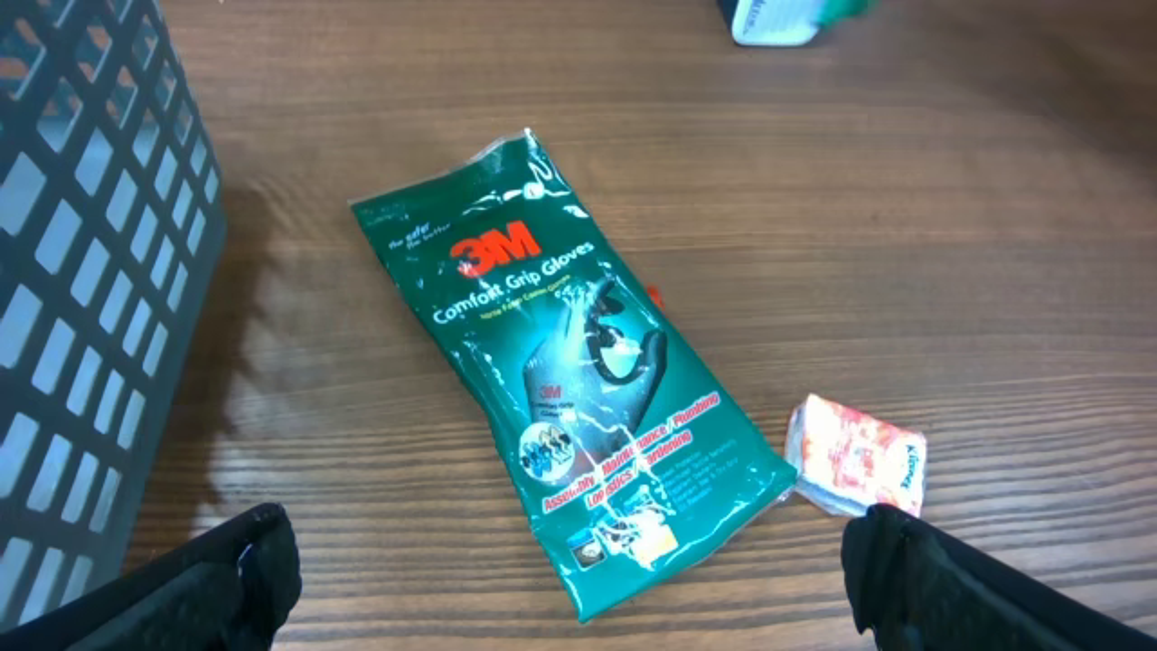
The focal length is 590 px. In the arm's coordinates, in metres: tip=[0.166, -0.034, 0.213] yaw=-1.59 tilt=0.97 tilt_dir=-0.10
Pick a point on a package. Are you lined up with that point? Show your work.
Package: pixel (644, 467)
Spot straight below the gripper: (522, 615)
Error right in the picture ≈ 0.060 m
Error up in the picture ≈ 0.071 m
Picture right, in the arm's axes = (cos(yaw), sin(yaw)) = (cos(-1.59), sin(-1.59)) = (-0.019, -1.000)
Picture up, in the arm's axes = (-sin(yaw), cos(yaw)) = (1.000, -0.019)
Move = error right * picture right + error up * picture up = 0.060 * (-0.019, -1.000) + 0.071 * (1.000, -0.019) = (0.070, -0.061) m
Goal = tip + move = (0.166, -0.034) + (0.070, -0.061) = (0.236, -0.095) m
Distance to move = sqrt(0.070^2 + (-0.061)^2) = 0.093 m
Lined up (within 0.02 m)? 0.093 >= 0.02, so no
